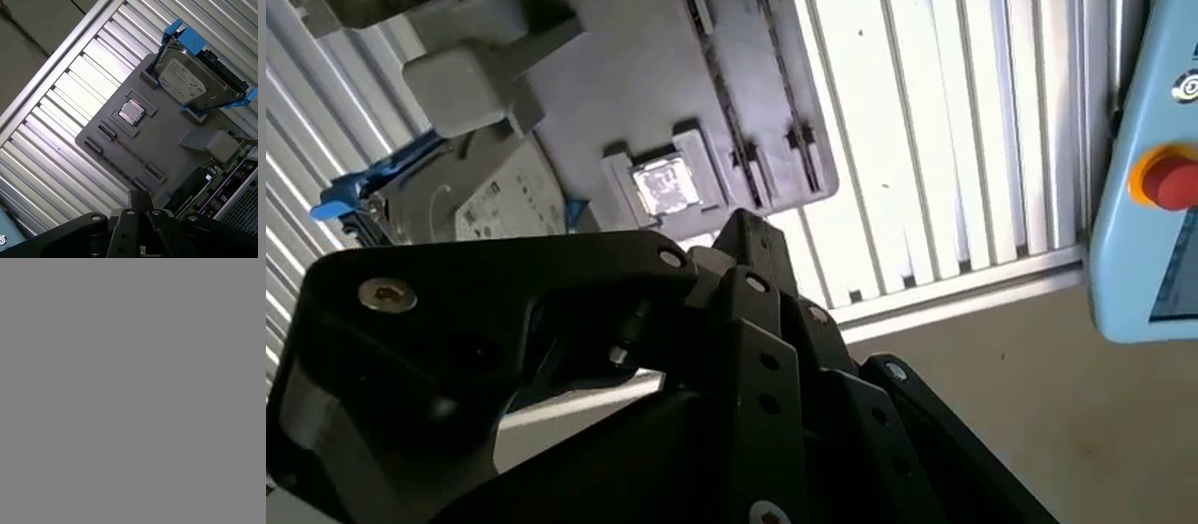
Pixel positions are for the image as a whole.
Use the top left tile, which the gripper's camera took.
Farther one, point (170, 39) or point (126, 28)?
point (126, 28)
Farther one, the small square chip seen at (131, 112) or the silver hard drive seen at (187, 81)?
small square chip
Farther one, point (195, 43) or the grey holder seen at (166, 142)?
grey holder seen at (166, 142)
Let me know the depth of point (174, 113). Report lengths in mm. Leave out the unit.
372
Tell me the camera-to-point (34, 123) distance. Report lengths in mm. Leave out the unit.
370
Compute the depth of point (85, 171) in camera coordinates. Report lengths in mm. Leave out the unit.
373
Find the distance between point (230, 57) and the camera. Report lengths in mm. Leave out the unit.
384
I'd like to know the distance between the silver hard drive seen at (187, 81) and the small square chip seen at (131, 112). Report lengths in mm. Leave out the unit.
115
